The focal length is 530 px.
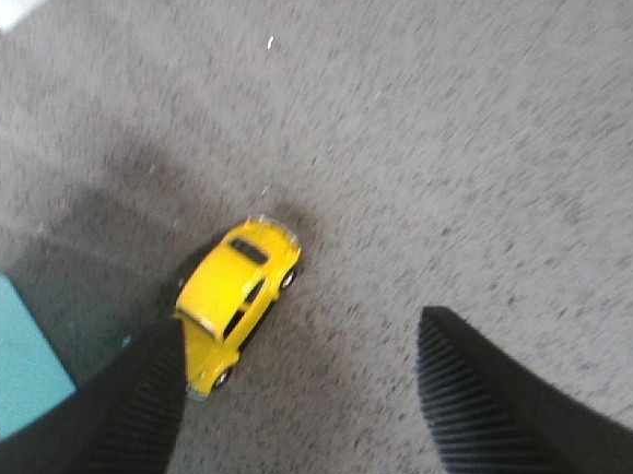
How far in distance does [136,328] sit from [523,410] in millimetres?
339

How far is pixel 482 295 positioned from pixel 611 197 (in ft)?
0.312

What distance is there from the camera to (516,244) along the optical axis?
32.6cm

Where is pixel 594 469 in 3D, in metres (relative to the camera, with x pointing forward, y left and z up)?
(0.065, -0.033, -0.027)

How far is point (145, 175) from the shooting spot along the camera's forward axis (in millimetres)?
402

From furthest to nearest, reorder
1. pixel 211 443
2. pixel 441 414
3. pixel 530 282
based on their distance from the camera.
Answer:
pixel 211 443 > pixel 530 282 > pixel 441 414

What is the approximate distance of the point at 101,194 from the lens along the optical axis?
408 millimetres

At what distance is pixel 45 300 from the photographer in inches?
15.68

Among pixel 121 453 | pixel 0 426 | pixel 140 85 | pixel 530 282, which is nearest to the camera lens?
pixel 121 453

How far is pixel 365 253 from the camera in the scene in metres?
0.349

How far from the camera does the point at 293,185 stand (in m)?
0.370

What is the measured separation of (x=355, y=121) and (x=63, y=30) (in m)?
0.272

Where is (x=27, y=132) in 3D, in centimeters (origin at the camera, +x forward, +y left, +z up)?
(43.7, 23.5, 8.5)

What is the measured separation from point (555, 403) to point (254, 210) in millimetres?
308

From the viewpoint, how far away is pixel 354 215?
355mm

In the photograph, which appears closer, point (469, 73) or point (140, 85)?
point (469, 73)

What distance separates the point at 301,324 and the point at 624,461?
0.288m

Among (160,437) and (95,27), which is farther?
(95,27)

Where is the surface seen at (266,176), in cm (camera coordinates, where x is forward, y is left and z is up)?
(37.7, 3.6, 4.3)

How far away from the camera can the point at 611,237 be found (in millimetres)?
314

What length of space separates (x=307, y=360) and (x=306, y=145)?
146 mm

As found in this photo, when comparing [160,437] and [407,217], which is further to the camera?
[407,217]

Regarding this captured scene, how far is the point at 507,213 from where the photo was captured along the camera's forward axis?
0.331m
